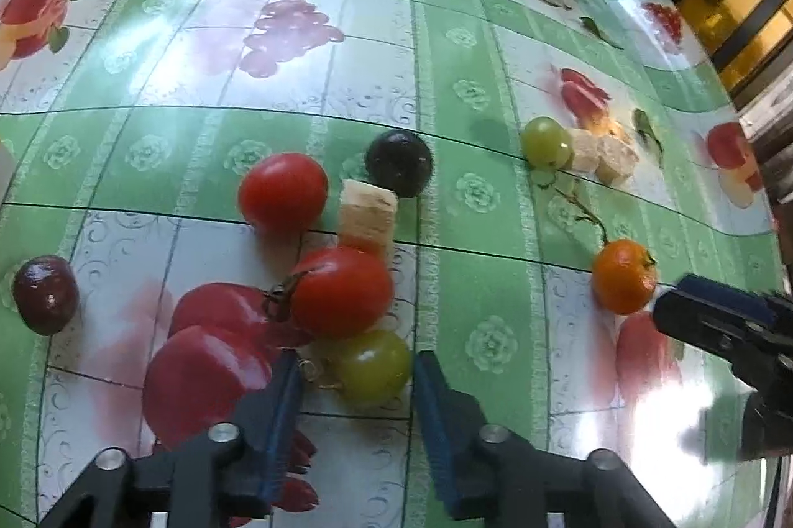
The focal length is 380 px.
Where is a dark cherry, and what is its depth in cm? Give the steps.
Pixel: (399, 158)
Opposite edges: (369, 146), (429, 176)
Apparent size = √((429 - 369)² + (176 - 146)²) = 67 px
Actual size ≈ 2.6 cm
Distance = focal length × actual size / apparent size = 380 × 2.6 / 67 = 14.7 cm
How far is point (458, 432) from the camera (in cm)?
8.1
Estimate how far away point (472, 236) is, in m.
0.160
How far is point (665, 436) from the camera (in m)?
0.144
